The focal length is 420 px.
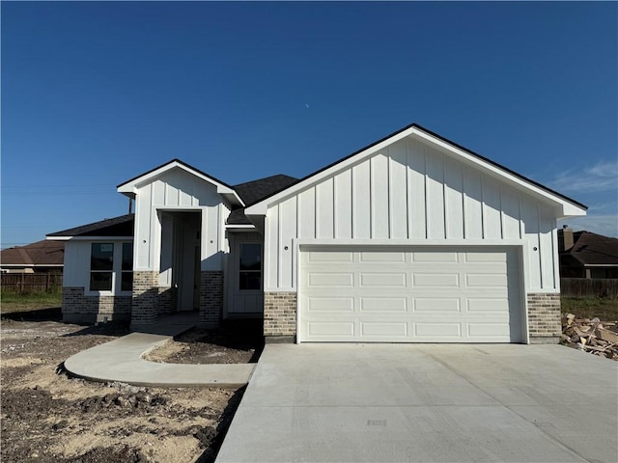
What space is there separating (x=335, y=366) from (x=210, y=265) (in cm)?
674

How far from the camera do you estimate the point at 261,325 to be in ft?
42.0

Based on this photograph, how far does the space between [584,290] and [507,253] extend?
19735 mm

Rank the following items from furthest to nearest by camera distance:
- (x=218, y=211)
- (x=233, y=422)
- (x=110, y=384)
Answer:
(x=218, y=211) → (x=110, y=384) → (x=233, y=422)

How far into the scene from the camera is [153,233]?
12750 millimetres

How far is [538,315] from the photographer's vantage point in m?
9.22

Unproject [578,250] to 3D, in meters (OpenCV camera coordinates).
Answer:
(21.06, 1.47, 32.78)

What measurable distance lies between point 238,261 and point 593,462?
11.5 m

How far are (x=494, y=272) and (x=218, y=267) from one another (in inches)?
306

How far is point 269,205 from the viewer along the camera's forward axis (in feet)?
30.9

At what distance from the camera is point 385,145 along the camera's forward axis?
9430 millimetres

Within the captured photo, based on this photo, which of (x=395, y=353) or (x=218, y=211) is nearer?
(x=395, y=353)

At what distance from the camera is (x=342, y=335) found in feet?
30.5

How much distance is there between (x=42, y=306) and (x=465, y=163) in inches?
878

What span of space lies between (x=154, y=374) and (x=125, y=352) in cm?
228

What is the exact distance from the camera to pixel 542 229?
30.8ft

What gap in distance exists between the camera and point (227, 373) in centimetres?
688

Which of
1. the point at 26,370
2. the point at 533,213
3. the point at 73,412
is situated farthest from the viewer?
the point at 533,213

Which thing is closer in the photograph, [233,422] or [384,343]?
[233,422]

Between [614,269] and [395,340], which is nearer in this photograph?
[395,340]

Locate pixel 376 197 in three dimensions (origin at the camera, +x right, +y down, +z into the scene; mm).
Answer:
(1518, -775, 9500)

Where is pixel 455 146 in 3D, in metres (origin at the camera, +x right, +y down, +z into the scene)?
(3.23, -1.89, 9.27)

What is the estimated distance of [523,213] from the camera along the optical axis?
9422 millimetres
